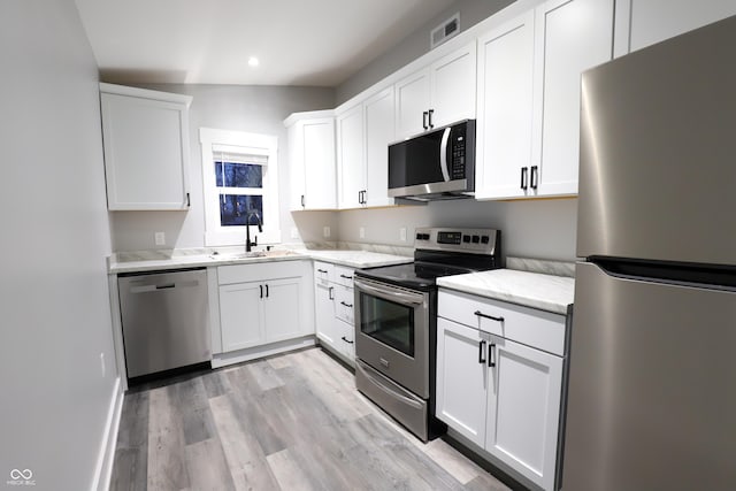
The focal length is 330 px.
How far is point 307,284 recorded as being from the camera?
330 cm

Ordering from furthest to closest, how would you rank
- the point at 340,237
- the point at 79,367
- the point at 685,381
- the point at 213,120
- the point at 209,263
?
the point at 340,237 → the point at 213,120 → the point at 209,263 → the point at 79,367 → the point at 685,381

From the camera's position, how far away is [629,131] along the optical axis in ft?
3.15

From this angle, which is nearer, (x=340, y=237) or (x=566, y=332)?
(x=566, y=332)

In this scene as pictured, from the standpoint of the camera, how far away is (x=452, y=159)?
2002 mm

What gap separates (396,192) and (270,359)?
195 cm

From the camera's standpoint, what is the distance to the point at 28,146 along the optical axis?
1.02 m

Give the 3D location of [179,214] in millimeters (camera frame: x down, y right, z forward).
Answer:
(-303, -1836, 3252)

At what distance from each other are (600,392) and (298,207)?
3.08m

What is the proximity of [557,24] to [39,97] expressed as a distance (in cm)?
211

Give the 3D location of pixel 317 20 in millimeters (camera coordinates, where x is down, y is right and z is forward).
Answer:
(-1658, -368, 2449)

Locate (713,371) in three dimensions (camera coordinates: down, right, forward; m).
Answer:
(0.32, 0.87, 0.83)

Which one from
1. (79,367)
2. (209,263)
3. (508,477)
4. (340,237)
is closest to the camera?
(79,367)

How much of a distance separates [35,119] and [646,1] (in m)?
2.21

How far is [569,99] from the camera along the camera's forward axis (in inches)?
59.5

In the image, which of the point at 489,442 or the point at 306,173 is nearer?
the point at 489,442

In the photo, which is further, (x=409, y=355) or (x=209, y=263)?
(x=209, y=263)

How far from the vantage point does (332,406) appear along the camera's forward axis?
90.7 inches

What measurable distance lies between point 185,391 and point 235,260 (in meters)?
1.08

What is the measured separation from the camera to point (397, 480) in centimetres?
165

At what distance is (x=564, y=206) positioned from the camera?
183 centimetres

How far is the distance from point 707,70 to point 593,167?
318 mm

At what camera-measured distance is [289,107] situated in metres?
3.72
